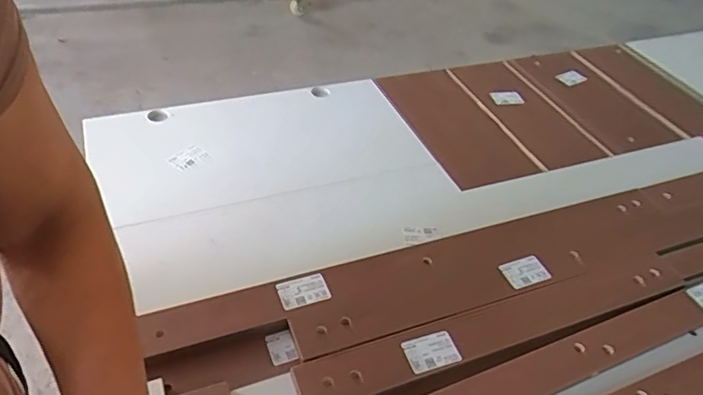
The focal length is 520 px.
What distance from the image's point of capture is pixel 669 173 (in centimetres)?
93.7

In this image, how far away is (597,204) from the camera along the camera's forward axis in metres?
0.836

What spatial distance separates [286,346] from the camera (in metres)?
0.603

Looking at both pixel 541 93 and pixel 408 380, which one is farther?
pixel 541 93

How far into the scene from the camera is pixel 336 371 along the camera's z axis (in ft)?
1.864

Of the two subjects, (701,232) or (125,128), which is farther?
(125,128)

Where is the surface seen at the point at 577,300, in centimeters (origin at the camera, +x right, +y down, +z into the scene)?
(29.9, 13.7, 68.8)

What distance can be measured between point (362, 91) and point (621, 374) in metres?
0.665

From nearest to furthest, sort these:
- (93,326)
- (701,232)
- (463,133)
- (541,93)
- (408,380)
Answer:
(93,326) → (408,380) → (701,232) → (463,133) → (541,93)

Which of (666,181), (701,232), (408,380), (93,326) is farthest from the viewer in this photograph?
(666,181)

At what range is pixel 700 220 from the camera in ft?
2.738

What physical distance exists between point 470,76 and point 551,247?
0.480 metres

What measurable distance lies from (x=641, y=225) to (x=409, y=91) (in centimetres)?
54.4

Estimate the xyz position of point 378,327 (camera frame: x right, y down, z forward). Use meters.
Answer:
(0.032, 0.154, 0.611)

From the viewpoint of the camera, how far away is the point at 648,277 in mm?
727

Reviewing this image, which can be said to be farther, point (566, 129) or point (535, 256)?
point (566, 129)

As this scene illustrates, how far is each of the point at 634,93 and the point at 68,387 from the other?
127.5 cm

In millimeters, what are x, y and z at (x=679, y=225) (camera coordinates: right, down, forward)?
(513, 45, 817)

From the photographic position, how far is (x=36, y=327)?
0.377 m

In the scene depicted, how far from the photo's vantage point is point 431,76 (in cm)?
115.6

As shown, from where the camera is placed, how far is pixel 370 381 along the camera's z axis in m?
0.566

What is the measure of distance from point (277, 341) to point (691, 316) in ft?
1.797

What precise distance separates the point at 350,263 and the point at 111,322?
35.2 cm
